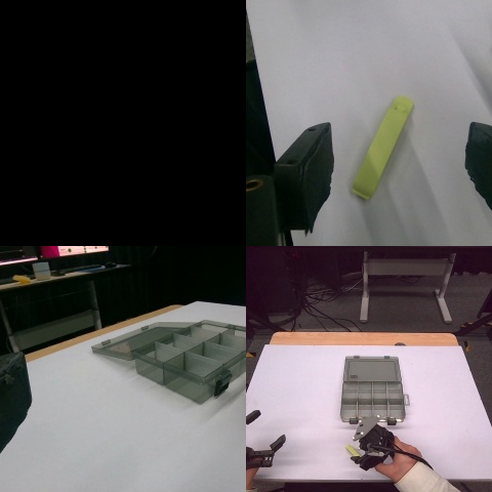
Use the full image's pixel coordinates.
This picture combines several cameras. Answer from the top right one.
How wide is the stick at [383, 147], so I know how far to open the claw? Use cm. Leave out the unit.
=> 1.2
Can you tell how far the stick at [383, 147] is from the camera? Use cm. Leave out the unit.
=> 12.8
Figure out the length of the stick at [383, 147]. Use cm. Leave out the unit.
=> 6.8
